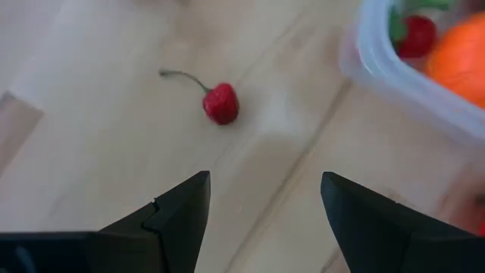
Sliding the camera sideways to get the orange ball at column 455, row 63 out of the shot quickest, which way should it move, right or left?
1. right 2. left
2
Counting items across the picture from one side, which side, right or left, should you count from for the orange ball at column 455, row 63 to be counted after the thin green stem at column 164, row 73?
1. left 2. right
1
